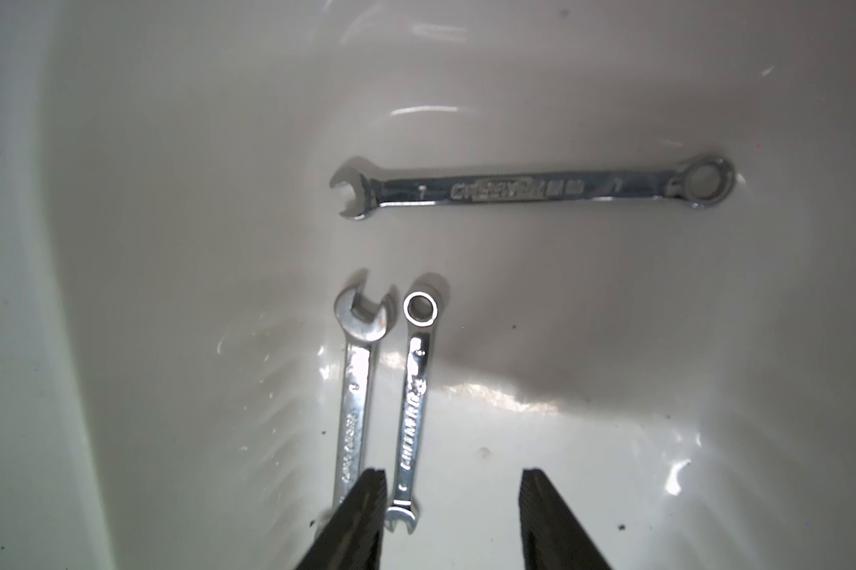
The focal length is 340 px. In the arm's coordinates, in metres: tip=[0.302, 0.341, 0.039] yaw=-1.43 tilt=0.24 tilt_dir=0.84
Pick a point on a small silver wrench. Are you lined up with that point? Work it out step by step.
Small silver wrench: at (365, 326)
Going straight down, the gripper lands at: (457, 419)
Gap right in the picture ≈ -0.033 m
Gap up in the picture ≈ 0.033 m
Picture right, in the arm's axes = (cos(yaw), sin(yaw)) = (cos(-1.43), sin(-1.43)) = (0.140, -0.990)
Picture up, in the arm's axes = (-sin(yaw), cos(yaw)) = (0.990, 0.140)
Move = gap right × picture right + gap up × picture up = -0.033 × (0.140, -0.990) + 0.033 × (0.990, 0.140) = (0.028, 0.037) m
New position = tip + move = (0.302, 0.341) + (0.028, 0.037) = (0.330, 0.378) m
Length of the move = √(0.028² + 0.037²) = 0.046 m
Lined up (within 0.02 m)? 0.046 ≥ 0.02, so no
